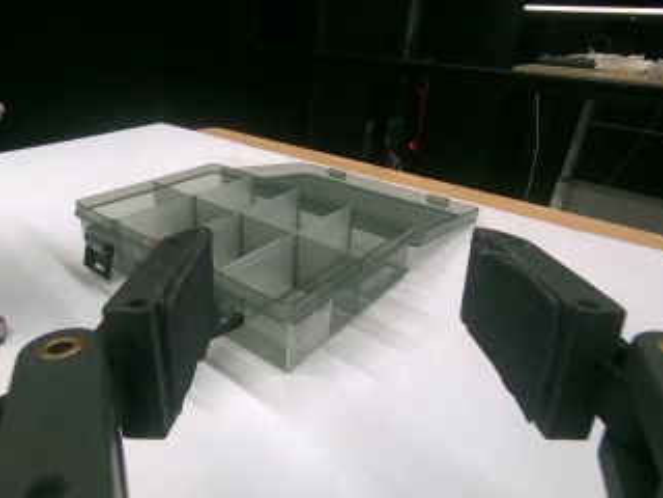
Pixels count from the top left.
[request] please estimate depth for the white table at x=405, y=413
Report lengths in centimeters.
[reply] That's 21.0 cm.
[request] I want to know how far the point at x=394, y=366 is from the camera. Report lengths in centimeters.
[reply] It's about 23.7 cm away.
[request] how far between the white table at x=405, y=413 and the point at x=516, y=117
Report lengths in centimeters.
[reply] 169.2 cm
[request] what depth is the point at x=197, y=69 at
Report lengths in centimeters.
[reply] 140.4 cm, roughly.
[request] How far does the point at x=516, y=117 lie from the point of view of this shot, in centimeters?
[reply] Roughly 167.6 cm from the viewpoint.
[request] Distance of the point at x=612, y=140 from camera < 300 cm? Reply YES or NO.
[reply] YES
